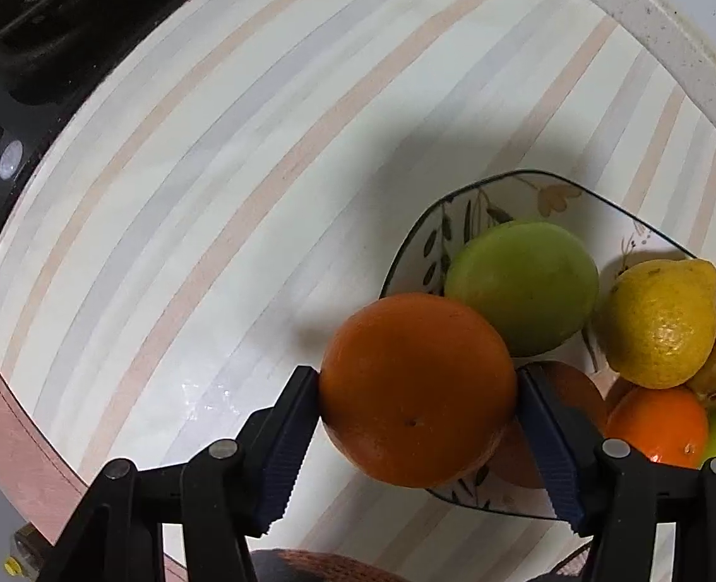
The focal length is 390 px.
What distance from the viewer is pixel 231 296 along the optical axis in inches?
6.90

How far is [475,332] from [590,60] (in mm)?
224

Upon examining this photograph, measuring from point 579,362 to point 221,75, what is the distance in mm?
246

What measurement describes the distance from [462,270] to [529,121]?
4.59 inches

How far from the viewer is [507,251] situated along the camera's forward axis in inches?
4.93

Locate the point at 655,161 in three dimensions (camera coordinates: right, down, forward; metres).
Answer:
(0.194, -0.085, 0.190)

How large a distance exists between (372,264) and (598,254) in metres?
0.116

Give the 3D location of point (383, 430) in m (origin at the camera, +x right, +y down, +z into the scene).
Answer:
(0.006, 0.037, 0.098)

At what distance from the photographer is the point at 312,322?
0.176 metres

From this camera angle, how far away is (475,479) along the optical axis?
0.510 ft

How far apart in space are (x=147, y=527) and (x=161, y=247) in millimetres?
142

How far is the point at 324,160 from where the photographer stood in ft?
0.592

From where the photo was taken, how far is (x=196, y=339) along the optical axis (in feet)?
0.569

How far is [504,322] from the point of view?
0.126m

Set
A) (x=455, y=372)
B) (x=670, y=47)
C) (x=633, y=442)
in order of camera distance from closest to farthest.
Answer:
(x=455, y=372) → (x=633, y=442) → (x=670, y=47)

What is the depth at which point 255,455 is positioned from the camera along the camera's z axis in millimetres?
76

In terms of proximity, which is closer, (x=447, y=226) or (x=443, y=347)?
(x=443, y=347)

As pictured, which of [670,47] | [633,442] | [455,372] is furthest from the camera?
[670,47]

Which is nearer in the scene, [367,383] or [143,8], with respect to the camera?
[367,383]

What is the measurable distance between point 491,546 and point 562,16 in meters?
0.345

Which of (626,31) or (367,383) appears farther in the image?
(626,31)

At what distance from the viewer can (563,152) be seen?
7.35 inches

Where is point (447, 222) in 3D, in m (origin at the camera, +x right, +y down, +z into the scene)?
(0.037, -0.028, 0.157)
